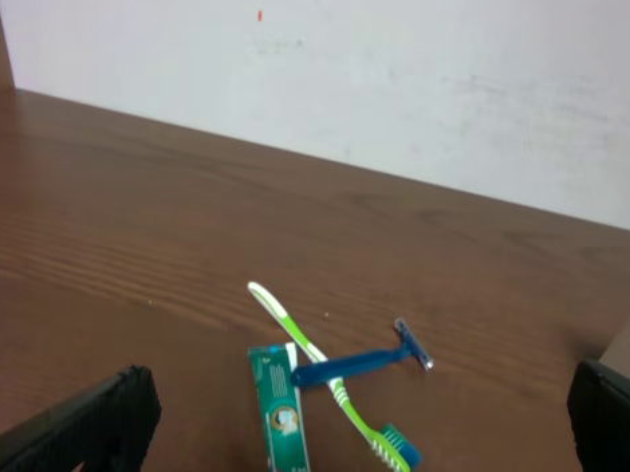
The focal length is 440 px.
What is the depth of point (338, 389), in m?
0.285
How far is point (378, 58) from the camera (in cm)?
54.3
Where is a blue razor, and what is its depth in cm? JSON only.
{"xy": [315, 373], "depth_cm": 28.5}
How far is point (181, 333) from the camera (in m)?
0.311
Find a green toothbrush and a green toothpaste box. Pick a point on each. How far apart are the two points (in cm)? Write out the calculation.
Green toothbrush: at (384, 447), depth ≈ 25.5 cm
Green toothpaste box: at (274, 358), depth ≈ 29.3 cm
Difference across the image ≈ 8.2 cm
Depth difference = 29.3 − 25.5 = 3.8 cm
Straight-line distance = √(difference across the image² + depth difference²) = √(8.2² + 3.8²) = 9.0 cm
